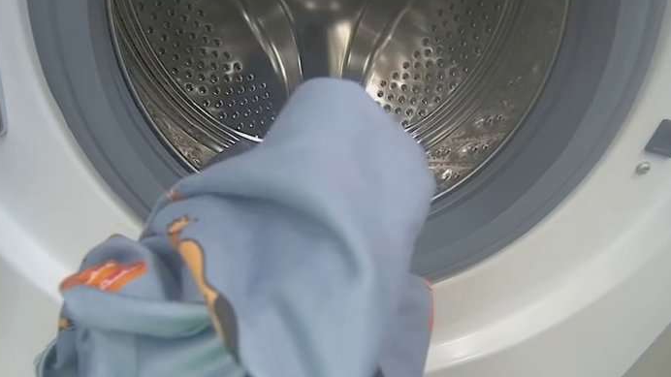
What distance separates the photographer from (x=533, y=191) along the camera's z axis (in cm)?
30.4

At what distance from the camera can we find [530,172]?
12.21 inches

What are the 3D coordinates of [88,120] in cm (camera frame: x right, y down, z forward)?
(-13.0, -3.6, 25.1)

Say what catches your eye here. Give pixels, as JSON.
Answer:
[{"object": "garment", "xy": [279, 268]}]

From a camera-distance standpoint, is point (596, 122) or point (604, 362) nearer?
point (596, 122)

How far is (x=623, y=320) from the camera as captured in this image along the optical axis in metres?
0.353

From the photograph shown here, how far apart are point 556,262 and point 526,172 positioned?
0.074 meters

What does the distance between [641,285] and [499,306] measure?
98 mm

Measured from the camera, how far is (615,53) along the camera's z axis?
0.846 ft

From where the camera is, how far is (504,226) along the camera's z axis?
1.038 feet

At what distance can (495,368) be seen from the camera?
37.2cm

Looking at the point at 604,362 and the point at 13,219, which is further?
the point at 604,362

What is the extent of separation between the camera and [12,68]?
0.236 metres

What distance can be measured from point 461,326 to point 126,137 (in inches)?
10.72

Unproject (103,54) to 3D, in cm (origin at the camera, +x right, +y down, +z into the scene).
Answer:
(-12.0, -6.9, 24.8)

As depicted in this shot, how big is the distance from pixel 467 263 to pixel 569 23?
0.535ft

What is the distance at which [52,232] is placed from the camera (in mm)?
285
